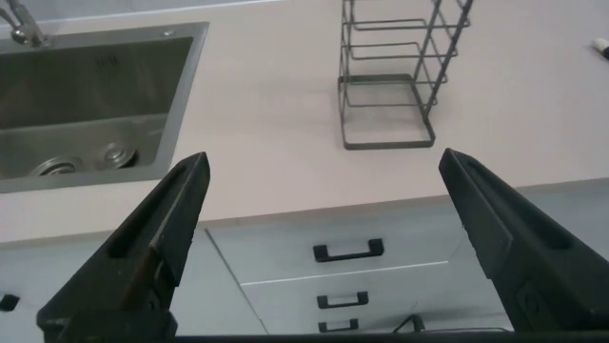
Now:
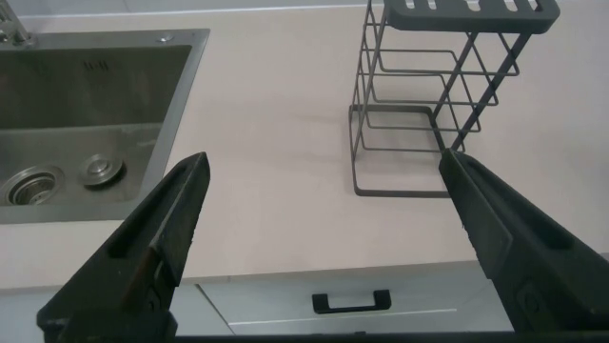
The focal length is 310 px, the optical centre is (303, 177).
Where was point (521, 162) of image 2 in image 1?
[492, 115]
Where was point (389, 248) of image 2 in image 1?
[374, 187]
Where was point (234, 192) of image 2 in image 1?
[239, 152]
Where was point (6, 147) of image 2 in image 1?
[27, 142]
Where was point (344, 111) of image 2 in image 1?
[334, 83]
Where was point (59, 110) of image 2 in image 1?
[74, 105]
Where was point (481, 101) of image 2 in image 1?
[447, 55]
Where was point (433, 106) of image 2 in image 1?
[412, 71]
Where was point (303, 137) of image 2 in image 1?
[297, 106]
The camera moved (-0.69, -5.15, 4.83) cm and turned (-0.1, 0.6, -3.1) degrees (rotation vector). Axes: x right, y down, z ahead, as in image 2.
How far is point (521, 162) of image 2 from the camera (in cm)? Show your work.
Match in image 1: (492, 115)
Lens distortion: small
With the camera's turn undone = (492, 115) rotated by (0.1, -0.6, 3.1) degrees = (491, 125)
Shift in y = 125 - 162 = -37 px
Pixels from centre = 125 - 177 = -52 px
Depth = (focal length * move down - pixels from centre * move ahead) / shift = (310 * (-5.15) - (-52) * 4.83) / (-37) = (-1596.5 - (-251.16)) / (-37) = -1345.34 / (-37) = 36.4 cm
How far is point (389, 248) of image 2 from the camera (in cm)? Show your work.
Match in image 1: (374, 187)
Lens distortion: small
With the camera's turn undone = (374, 187) rotated by (0.1, -0.6, 3.1) degrees = (370, 190)
Shift in y = 190 - 248 = -58 px
Pixels from centre = 190 - 177 = 13 px
Depth = (focal length * move down - pixels from centre * move ahead) / shift = (310 * (-5.15) - 13 * 4.83) / (-58) = (-1596.5 - 62.79) / (-58) = -1659.29 / (-58) = 28.6 cm
